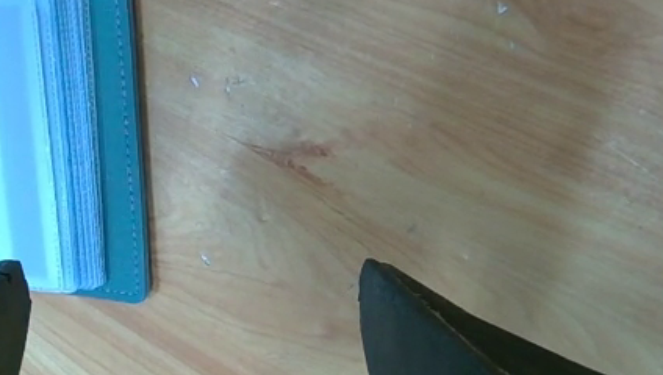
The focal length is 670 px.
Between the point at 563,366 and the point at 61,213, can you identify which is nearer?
the point at 563,366

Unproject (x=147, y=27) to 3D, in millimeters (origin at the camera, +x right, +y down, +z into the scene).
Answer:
(-54, -47, 192)

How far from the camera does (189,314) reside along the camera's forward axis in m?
0.210

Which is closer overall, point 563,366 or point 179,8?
point 563,366

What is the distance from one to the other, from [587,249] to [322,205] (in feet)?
0.217

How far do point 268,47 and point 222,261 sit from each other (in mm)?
66

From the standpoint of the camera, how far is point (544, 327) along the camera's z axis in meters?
0.187

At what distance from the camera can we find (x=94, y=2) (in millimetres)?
188

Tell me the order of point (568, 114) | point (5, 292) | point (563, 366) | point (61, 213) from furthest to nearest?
point (61, 213)
point (568, 114)
point (5, 292)
point (563, 366)

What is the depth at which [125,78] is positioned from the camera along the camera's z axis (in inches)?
7.55

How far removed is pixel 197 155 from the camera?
197 millimetres

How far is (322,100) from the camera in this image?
0.186 metres

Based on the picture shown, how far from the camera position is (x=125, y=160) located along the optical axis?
0.647 feet

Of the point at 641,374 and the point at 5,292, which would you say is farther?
the point at 641,374

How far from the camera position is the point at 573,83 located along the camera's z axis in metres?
0.172

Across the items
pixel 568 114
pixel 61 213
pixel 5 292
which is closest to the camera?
pixel 5 292

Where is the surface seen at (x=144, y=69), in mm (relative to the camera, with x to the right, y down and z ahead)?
(-56, -36, 195)

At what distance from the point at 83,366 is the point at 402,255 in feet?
0.393

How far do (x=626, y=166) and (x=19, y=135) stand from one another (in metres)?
0.165

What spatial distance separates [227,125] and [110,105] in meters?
0.037

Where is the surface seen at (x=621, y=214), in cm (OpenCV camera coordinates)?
(6.7, 0.7, 17.7)

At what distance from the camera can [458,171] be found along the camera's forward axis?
0.598 feet

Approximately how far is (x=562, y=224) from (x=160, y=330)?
123 millimetres
